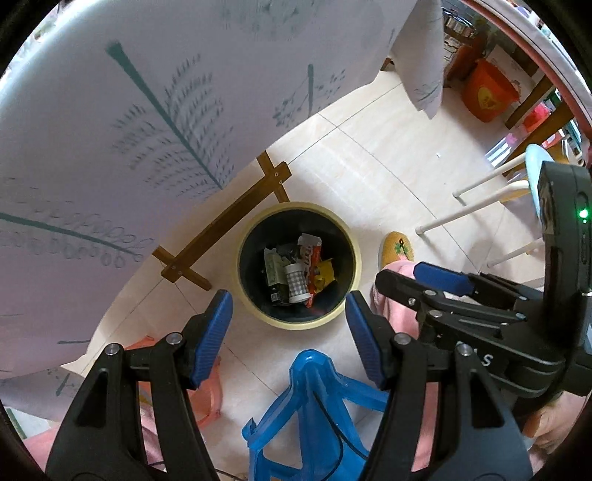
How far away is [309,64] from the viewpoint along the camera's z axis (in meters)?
0.124

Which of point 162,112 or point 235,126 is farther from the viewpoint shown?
point 235,126

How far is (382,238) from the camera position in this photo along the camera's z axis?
72.3cm

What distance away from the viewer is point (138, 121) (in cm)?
7.6

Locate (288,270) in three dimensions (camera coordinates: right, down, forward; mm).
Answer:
(-6, 91, 550)

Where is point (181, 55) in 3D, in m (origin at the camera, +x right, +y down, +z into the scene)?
(-0.046, -0.075, 0.065)

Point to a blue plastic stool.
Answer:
(315, 406)

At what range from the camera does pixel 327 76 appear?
149 millimetres

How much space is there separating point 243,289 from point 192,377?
372 millimetres

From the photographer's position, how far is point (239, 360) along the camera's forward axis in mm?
619

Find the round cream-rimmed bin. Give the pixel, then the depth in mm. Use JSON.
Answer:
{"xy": [355, 259], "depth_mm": 421}

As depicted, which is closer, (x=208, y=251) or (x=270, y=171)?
(x=270, y=171)

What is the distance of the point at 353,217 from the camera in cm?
74.1

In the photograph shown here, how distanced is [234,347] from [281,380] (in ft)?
0.596

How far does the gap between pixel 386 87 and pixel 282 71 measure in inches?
44.95

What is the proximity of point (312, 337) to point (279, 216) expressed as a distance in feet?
1.280

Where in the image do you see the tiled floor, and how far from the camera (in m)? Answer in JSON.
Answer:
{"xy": [369, 177], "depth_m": 0.779}

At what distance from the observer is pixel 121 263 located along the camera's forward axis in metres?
0.133

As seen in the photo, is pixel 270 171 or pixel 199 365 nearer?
pixel 199 365

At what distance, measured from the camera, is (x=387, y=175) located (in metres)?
0.783
